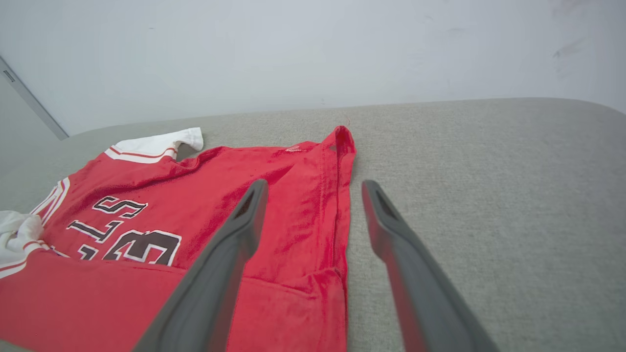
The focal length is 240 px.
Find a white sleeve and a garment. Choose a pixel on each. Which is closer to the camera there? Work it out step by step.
White sleeve: pixel (144, 150), depth ≈ 34.9 cm
Garment: pixel (133, 214), depth ≈ 25.8 cm
Depths: 25.8 < 34.9
Answer: garment
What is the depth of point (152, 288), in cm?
18.5
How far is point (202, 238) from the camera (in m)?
0.214
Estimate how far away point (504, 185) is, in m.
0.214
